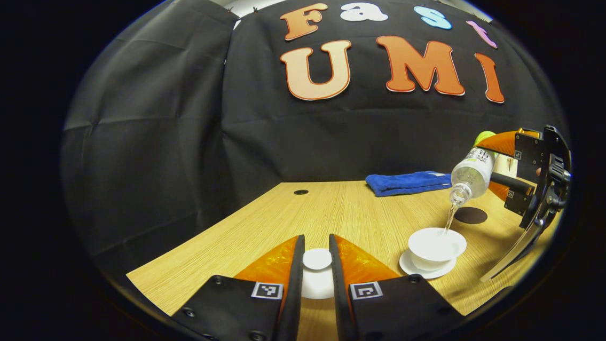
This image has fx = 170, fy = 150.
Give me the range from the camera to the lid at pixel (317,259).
About 4.2 inches from the camera.

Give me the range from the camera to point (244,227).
About 15.2 inches from the camera.

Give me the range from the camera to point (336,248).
About 4.7 inches from the camera.

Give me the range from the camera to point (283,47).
About 23.4 inches from the camera.

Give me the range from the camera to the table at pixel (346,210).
About 17.8 inches from the camera.

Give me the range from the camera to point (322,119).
About 25.7 inches from the camera.

